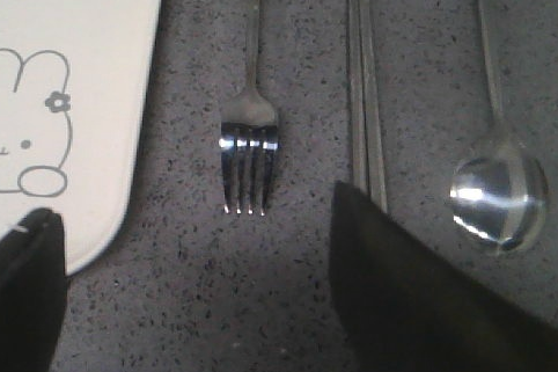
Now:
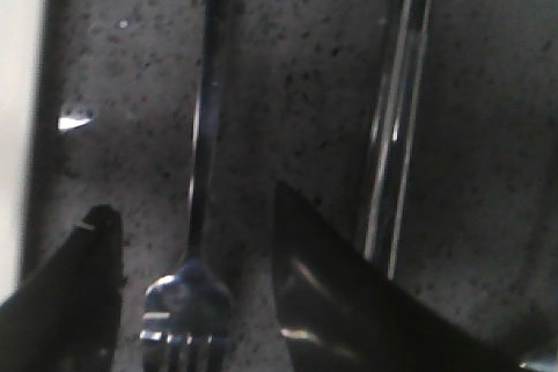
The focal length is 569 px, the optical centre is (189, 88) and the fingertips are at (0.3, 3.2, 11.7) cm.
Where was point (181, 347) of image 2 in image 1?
[246, 150]
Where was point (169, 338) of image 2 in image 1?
[238, 143]
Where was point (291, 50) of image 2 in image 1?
[295, 8]
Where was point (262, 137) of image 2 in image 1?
[284, 50]
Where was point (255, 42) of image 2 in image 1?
[275, 5]
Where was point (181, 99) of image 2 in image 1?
[236, 32]
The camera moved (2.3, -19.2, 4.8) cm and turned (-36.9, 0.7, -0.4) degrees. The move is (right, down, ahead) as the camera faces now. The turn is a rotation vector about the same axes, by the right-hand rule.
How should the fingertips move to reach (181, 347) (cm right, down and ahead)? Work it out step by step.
Same point in image 1: (246, 150)
Lens distortion: small
With the camera's turn undone = (246, 150) rotated by (36.9, -0.7, 0.4) degrees = (248, -249)
Parallax in y = -249 - 347 = -596 px
Pixels from centre = -249 - 88 = -337 px
Depth = (focal length * move down - pixels from centre * move ahead) / parallax = (569 * (-19.2) - (-337) * 4.8) / (-596) = (-10924.8 - (-1617.6)) / (-596) = -9307.2 / (-596) = 15.6 cm
Right of the camera = (x - centre x) * depth / focal length = (181 - 189) * 15.6 / 569 = -0.2 cm
Down from the camera = (y - centre y) * depth / focal length = (347 - 88) * 15.6 / 569 = 7.1 cm
From the fingertips = (right, down, depth) - fingertips = (-0.2, 7.1, 15.6) - (0.3, 3.2, 11.7) = (-0.5, 3.9, 3.9) cm
Between the fingers? no
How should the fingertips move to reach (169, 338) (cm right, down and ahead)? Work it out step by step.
Same point in image 1: (238, 143)
Lens distortion: small
With the camera's turn undone = (238, 143) rotated by (36.9, -0.7, 0.4) degrees = (239, -258)
Parallax in y = -258 - 338 = -596 px
Pixels from centre = -258 - 88 = -346 px
Depth = (focal length * move down - pixels from centre * move ahead) / parallax = (569 * (-19.2) - (-346) * 4.8) / (-596) = (-10924.8 - (-1660.8)) / (-596) = -9264 / (-596) = 15.5 cm
Right of the camera = (x - centre x) * depth / focal length = (169 - 189) * 15.5 / 569 = -0.5 cm
Down from the camera = (y - centre y) * depth / focal length = (338 - 88) * 15.5 / 569 = 6.8 cm
From the fingertips = (right, down, depth) - fingertips = (-0.5, 6.8, 15.5) - (0.3, 3.2, 11.7) = (-0.8, 3.6, 3.8) cm
Between the fingers? no
